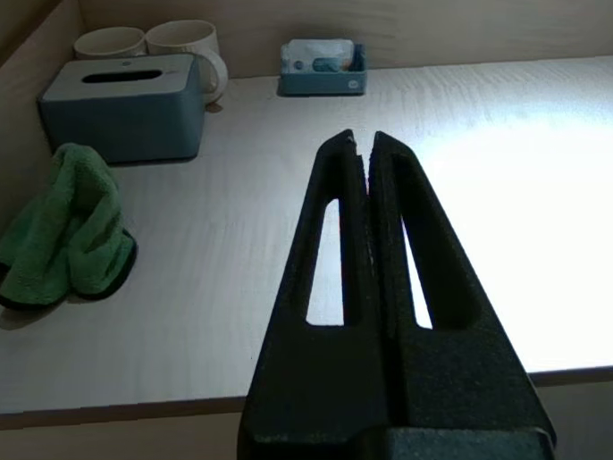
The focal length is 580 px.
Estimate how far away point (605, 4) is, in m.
0.81
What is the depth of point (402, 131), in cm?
70.1
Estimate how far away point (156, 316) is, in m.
0.48
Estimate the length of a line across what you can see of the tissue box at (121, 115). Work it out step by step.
True size: about 12.4 cm
Opposite edges: (118, 59), (124, 163)
Apparent size = sqrt((124 - 118)^2 + (163 - 59)^2) = 104 px
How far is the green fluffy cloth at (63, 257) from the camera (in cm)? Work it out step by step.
True size: about 12.6 cm
Opposite edges: (31, 308), (113, 179)
Apparent size = sqrt((113 - 31)^2 + (308 - 179)^2) = 153 px
Distance = focal length * true size / apparent size = 580 * 12.6 / 153 = 47.8 cm
